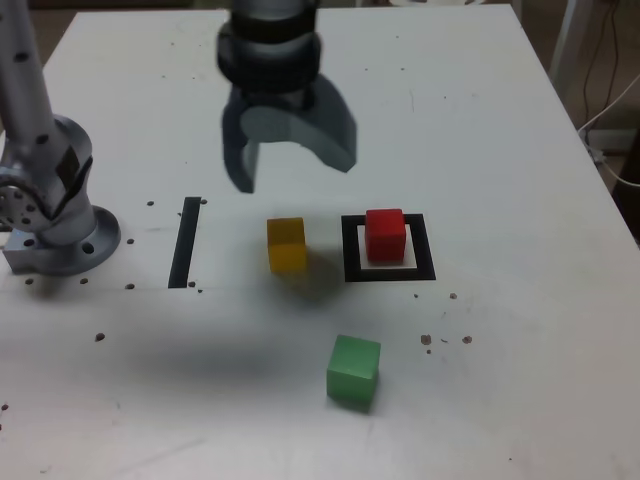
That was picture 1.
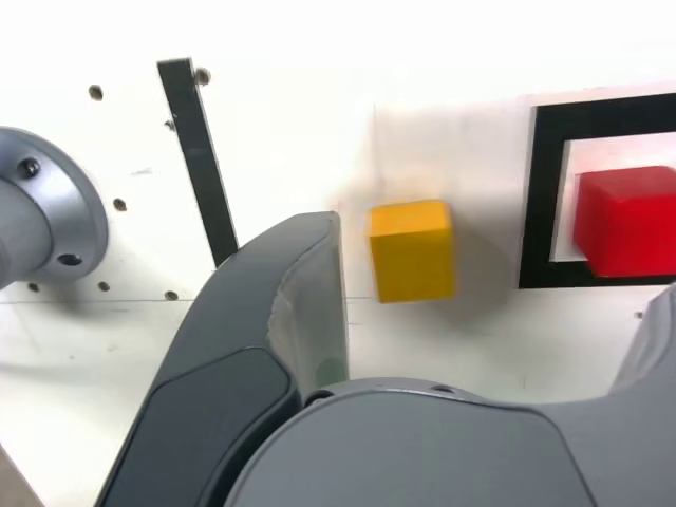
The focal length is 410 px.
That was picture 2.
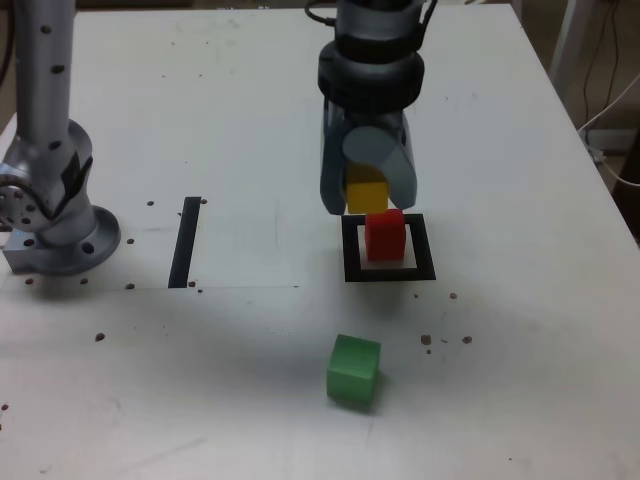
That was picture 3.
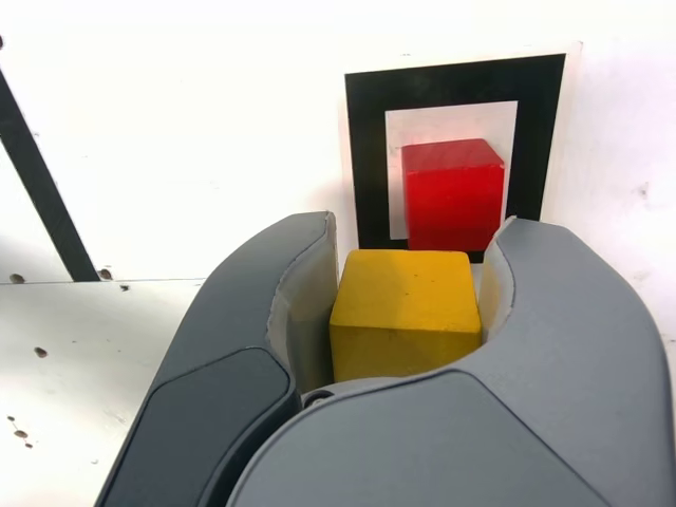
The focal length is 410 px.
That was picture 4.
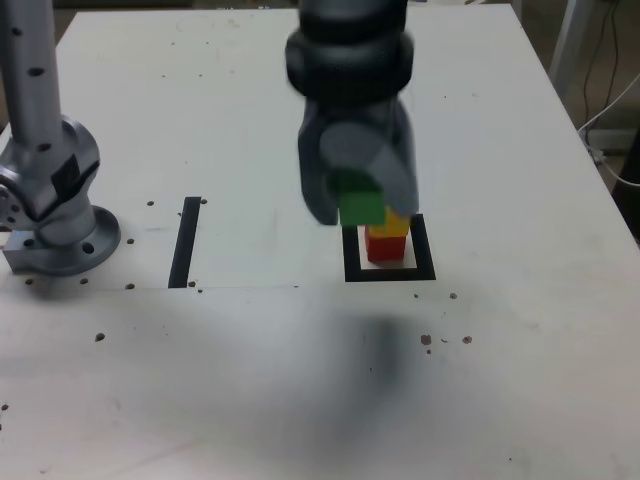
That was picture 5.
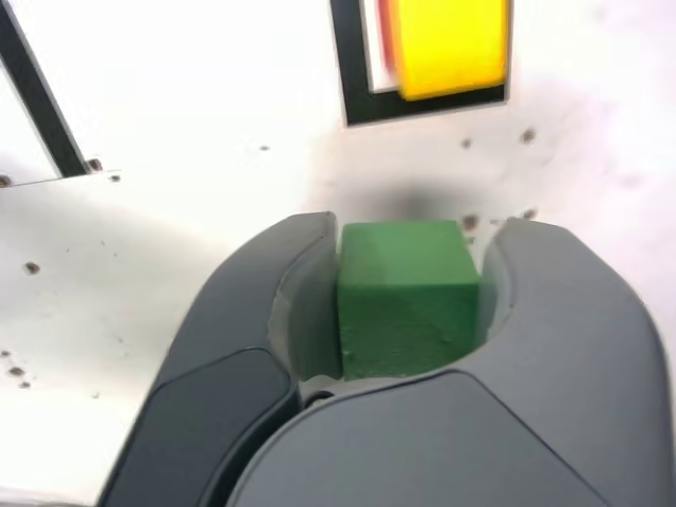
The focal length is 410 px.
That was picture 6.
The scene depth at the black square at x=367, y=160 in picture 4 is 211 millimeters.
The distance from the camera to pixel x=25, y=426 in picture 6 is 392 millimeters.
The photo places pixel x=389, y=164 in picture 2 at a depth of 225 millimeters.
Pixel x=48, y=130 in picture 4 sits 218 millimeters from the camera.
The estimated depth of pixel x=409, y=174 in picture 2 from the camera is 227 millimeters.
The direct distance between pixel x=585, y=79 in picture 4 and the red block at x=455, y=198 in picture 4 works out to 83 millimeters.
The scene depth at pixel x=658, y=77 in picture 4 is 181 millimeters.
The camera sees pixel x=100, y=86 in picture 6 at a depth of 241 millimeters.
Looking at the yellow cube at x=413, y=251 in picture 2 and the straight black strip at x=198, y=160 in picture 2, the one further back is the straight black strip.
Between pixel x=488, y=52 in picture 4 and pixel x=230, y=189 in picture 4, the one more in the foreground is pixel x=488, y=52 in picture 4.
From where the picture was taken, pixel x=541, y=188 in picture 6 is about 272 millimeters away.
